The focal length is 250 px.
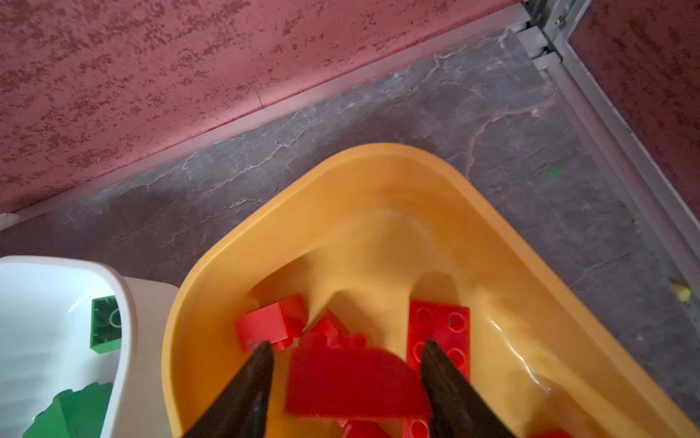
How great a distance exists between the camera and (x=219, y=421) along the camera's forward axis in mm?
61

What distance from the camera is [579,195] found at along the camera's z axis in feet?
0.522

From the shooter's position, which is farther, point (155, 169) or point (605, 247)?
point (155, 169)

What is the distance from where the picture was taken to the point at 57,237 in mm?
245

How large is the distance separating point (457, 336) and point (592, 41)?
26.6 centimetres

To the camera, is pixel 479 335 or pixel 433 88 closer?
pixel 479 335

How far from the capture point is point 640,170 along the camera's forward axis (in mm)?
201

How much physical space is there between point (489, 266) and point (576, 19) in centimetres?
24.6

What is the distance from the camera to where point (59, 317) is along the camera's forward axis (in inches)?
8.01

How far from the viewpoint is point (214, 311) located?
14.0 centimetres

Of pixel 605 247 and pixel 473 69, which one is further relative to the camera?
pixel 473 69

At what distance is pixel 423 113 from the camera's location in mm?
195

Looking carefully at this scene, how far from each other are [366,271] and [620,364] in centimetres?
11.5

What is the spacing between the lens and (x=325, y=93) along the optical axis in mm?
236

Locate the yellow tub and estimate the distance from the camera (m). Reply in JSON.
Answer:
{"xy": [376, 182], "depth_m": 0.145}

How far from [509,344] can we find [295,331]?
12.0 centimetres

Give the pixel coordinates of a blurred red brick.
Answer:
[354,383]

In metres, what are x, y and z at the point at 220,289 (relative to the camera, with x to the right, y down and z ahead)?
(-0.073, 0.037, 0.140)

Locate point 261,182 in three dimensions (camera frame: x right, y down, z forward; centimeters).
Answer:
(-7.4, -2.8, 21.0)
